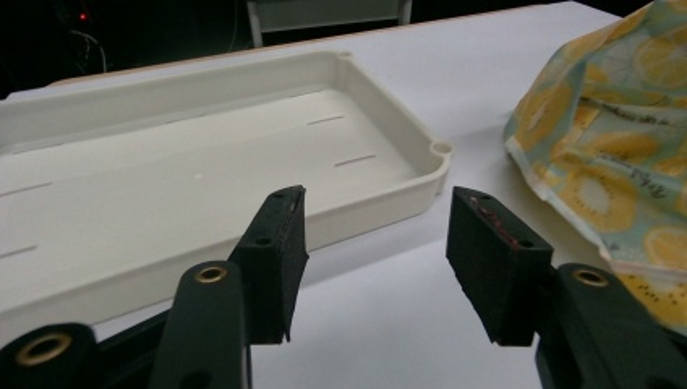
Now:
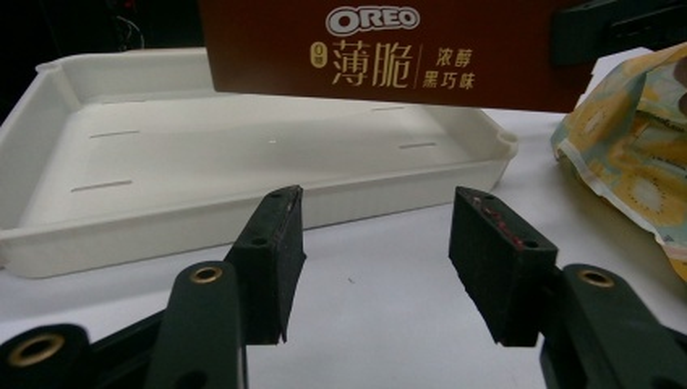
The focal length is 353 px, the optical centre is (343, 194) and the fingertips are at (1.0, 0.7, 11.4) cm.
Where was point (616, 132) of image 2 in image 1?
[559, 127]
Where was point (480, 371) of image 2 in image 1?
out of view
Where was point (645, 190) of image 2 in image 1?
[592, 191]
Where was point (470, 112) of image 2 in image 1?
[406, 119]
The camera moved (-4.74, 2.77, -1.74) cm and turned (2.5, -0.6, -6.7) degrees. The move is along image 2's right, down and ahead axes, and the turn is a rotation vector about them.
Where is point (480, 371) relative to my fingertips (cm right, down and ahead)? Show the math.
Match in image 1: out of view, so can't triangulate
Depth by eye ~ 16.4 cm
Right of the camera = (x - centre x) * depth / focal length = (480 - 343) * 16.4 / 353 = 6.4 cm
Down from the camera = (y - centre y) * depth / focal length = (371 - 194) * 16.4 / 353 = 8.2 cm
From the fingertips = (right, down, depth) - fingertips = (6.4, 8.2, 16.4) - (1.0, 0.7, 11.4) = (5.4, 7.5, 5.0) cm
Between the fingers? no
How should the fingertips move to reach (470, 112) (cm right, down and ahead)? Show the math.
Match in image 1: (406, 119)
Lens distortion: small
With the camera's turn undone = (406, 119) rotated by (-2.5, 0.6, 6.7) degrees = (417, 143)
Disparity in x = 417 - 470 = -53 px
Pixels from centre = 417 - 343 = 74 px
Depth = (focal length * move right - pixels from centre * move ahead) / disparity = (353 * (-4.74) - 74 * (-1.74)) / (-53) = (-1673.22 - (-128.76)) / (-53) = -1544.46 / (-53) = 29.1 cm
Right of the camera = (x - centre x) * depth / focal length = (470 - 343) * 29.1 / 353 = 10.5 cm
Down from the camera = (y - centre y) * depth / focal length = (112 - 194) * 29.1 / 353 = -6.8 cm
From the fingertips = (right, down, depth) - fingertips = (10.5, -6.8, 29.1) - (1.0, 0.7, 11.4) = (9.5, -7.5, 17.7) cm
Between the fingers? no
